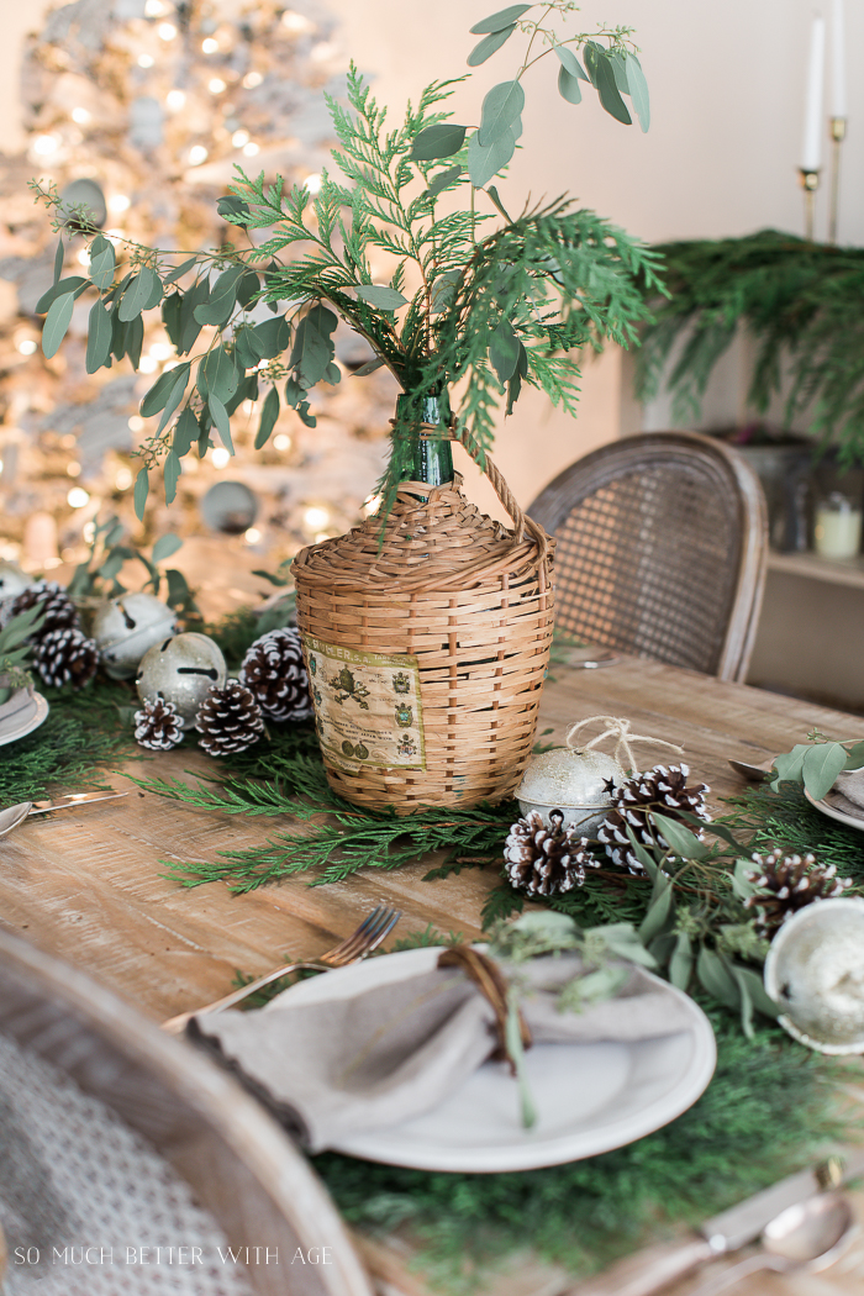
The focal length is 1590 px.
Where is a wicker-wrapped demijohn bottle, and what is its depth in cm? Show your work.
Pixel: (428, 637)
Endpoints: (410, 811), (437, 399)
Size in the image = sqrt((437 - 410)^2 + (811 - 399)^2) = 413 px
Actual size: about 30.2 cm
Depth = focal length * actual size / size in the image = 1590 * 30.2 / 413 = 116.3 cm
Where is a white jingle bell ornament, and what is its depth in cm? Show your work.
Pixel: (580, 775)
Endpoints: (523, 815), (637, 735)
Size in the image = sqrt((637 - 523)^2 + (815 - 735)^2) = 139 px
Actual size: about 10.0 cm
Depth = focal length * actual size / size in the image = 1590 * 10.0 / 139 = 114.4 cm
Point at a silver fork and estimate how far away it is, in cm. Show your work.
Pixel: (322, 962)
Endpoints: (164, 1030), (400, 915)
Size in the image = sqrt((400 - 164)^2 + (1030 - 915)^2) = 263 px
Actual size: about 17.1 cm
Depth = focal length * actual size / size in the image = 1590 * 17.1 / 263 = 103.4 cm
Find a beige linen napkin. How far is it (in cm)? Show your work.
Pixel: (410, 1041)
Endpoints: (231, 1068), (681, 1002)
Size in the image = sqrt((681 - 231)^2 + (1068 - 1002)^2) = 455 px
Actual size: about 25.5 cm
Depth = focal length * actual size / size in the image = 1590 * 25.5 / 455 = 89.1 cm
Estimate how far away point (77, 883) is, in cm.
113.9
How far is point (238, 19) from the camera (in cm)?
313.6
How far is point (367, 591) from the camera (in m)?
1.132
